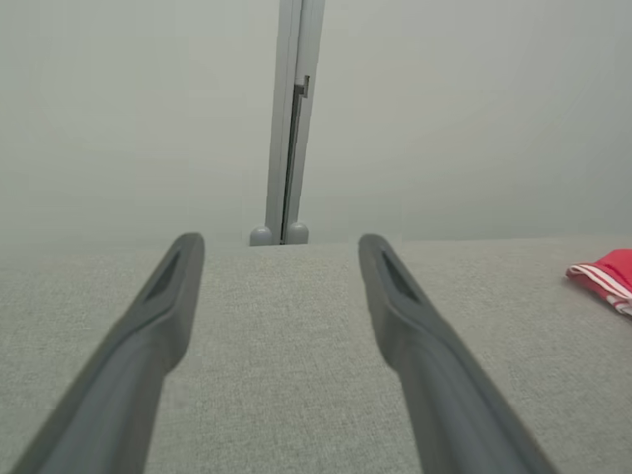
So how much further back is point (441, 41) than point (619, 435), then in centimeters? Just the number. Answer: 40.8
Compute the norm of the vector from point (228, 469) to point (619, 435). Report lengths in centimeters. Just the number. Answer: 23.4
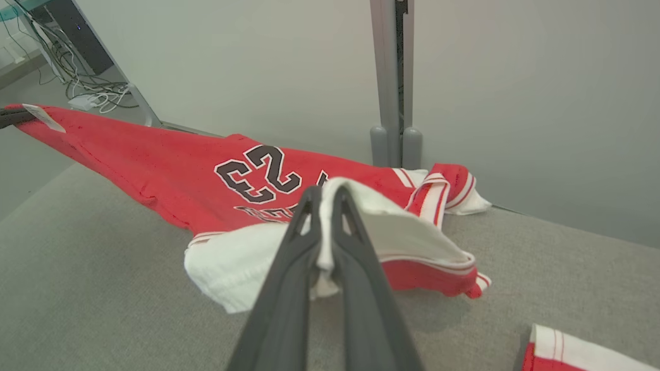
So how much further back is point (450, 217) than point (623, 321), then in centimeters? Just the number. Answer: 9.9
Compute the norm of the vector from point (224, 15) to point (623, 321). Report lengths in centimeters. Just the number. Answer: 80.9
